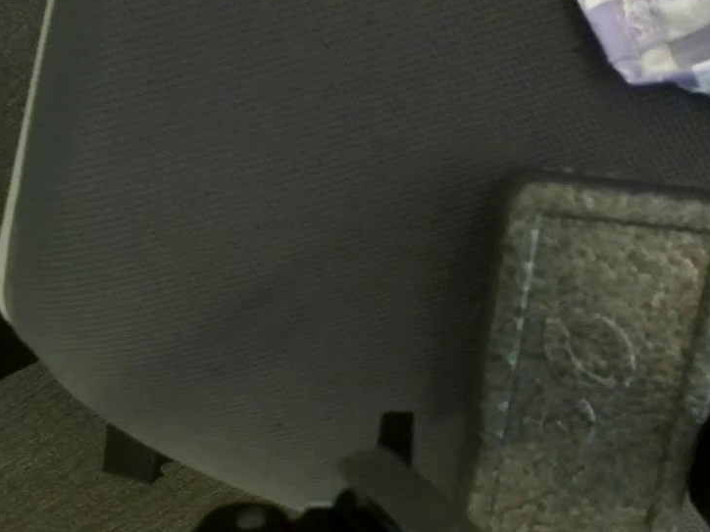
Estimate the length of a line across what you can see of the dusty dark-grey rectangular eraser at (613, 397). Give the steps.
Actual span: about 5.0 cm
Edge pixels: (481, 374), (702, 413)
Span in the image = sqrt((702 - 481)^2 + (413 - 374)^2) = 224 px
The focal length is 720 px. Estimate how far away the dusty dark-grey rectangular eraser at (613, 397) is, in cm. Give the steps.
Distance from the camera = focal length * actual span / span in the image = 720 * 5.0 / 224 = 16.1 cm
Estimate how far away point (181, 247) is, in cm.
18.4
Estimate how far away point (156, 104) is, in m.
0.171
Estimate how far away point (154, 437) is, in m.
0.210
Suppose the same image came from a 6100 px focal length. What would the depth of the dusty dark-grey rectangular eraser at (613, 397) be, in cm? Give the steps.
Distance from the camera = focal length * actual span / span in the image = 6100 * 5.0 / 224 = 136.2 cm
